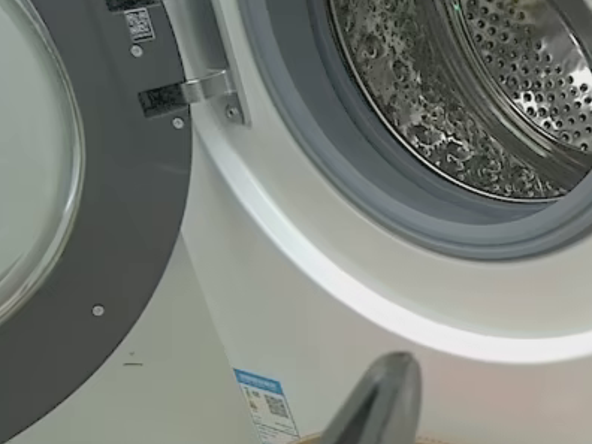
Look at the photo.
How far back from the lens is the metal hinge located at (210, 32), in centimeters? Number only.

60.4

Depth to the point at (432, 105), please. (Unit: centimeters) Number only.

84.6

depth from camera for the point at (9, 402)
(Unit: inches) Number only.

21.5

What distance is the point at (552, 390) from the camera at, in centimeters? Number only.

49.4

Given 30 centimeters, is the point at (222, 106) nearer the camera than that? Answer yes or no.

no

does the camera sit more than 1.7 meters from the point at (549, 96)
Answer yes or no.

no

